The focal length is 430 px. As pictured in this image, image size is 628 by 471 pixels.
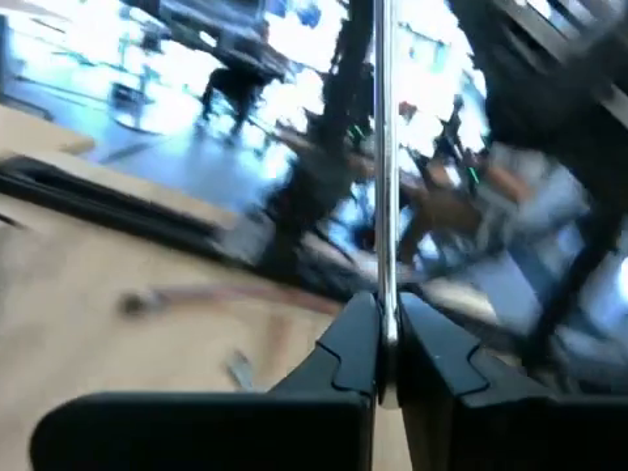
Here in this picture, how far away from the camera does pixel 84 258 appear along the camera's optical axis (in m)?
0.474

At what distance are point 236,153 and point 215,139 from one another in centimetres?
31.3

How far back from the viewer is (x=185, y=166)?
3.232m

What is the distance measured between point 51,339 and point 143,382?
8.6 cm

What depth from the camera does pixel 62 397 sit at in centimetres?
31.7

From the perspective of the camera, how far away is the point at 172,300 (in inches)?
17.84

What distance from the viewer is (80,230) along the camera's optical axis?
51.9 cm

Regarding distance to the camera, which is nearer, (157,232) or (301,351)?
(301,351)

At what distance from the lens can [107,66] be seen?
4.026m

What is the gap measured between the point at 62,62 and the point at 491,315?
15.278ft

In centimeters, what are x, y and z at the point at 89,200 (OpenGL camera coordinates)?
(-28.6, 4.4, -56.1)

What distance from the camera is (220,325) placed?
0.440 metres

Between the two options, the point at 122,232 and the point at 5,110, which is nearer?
the point at 122,232

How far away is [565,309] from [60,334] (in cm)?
55.2

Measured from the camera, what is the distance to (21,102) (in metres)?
3.346

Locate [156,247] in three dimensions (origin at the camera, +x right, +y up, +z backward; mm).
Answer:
(-193, -15, -535)

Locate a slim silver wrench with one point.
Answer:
(381, 156)

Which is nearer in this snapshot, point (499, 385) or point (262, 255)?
point (499, 385)
